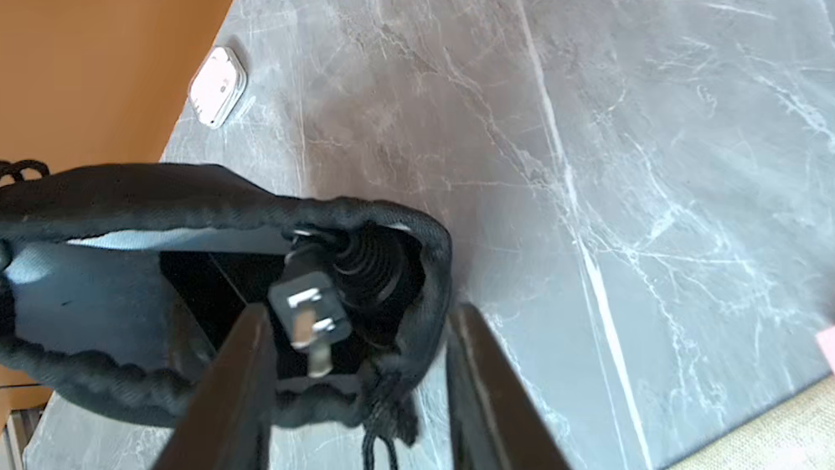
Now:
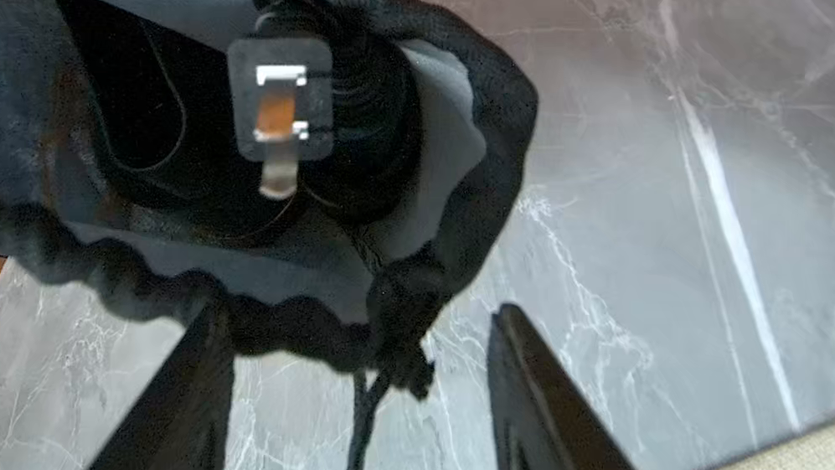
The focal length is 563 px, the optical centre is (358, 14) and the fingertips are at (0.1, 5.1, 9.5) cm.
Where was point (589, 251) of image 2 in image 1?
[527, 353]
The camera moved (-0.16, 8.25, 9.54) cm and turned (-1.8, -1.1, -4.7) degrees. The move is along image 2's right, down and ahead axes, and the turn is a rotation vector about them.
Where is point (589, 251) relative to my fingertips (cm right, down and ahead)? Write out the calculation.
Match in image 1: (527, 353)
Lens distortion: small, but non-square pixels can throw off triangulation
Estimated depth ≈ 19.7 cm
Right of the camera ≈ 8.1 cm
Down from the camera ≈ 7.8 cm
From the fingertips = (right, down, depth) − fingertips = (8.1, 7.8, 19.7) − (0.1, 5.1, 9.5) = (8.0, 2.7, 10.2) cm
Between the fingers? no
